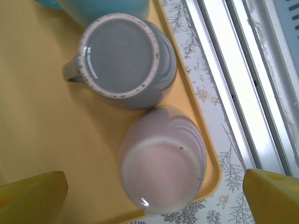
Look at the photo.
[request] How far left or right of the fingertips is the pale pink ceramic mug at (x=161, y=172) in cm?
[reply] right: 0.5 cm
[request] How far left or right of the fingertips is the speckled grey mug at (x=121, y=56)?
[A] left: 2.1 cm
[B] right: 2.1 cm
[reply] [A]
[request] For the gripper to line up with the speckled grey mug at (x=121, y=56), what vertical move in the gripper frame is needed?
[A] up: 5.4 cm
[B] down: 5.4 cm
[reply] [A]
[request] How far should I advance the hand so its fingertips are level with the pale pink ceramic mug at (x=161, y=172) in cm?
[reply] 1.9 cm
